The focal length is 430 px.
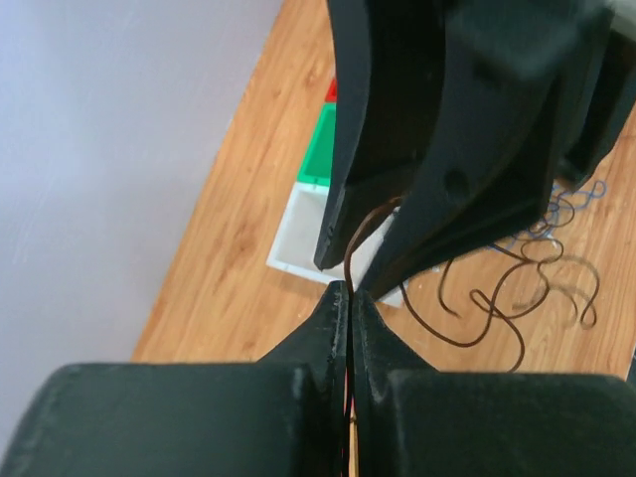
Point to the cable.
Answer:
(480,303)

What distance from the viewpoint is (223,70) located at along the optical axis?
2.586ft

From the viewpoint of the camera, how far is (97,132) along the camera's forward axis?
654 mm

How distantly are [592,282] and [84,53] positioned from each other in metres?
0.708

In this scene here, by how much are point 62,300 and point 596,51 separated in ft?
2.451

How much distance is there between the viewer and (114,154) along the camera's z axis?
68.0cm

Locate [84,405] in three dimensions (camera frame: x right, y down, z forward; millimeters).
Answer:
(-18, 13, 34)

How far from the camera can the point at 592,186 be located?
460mm

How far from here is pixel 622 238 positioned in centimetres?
43.1

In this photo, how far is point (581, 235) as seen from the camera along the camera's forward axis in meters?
0.453

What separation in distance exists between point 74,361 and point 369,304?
2.393ft

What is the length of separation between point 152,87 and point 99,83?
0.080 m

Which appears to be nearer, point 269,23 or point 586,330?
point 586,330

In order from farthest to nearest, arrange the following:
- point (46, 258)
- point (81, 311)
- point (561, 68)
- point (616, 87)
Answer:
1. point (81, 311)
2. point (46, 258)
3. point (616, 87)
4. point (561, 68)

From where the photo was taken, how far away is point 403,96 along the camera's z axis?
12.8 centimetres

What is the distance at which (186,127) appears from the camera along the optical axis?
76.3 cm

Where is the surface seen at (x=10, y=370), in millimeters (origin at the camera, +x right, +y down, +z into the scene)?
(-435, 187, 637)

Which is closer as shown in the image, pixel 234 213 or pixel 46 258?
pixel 46 258
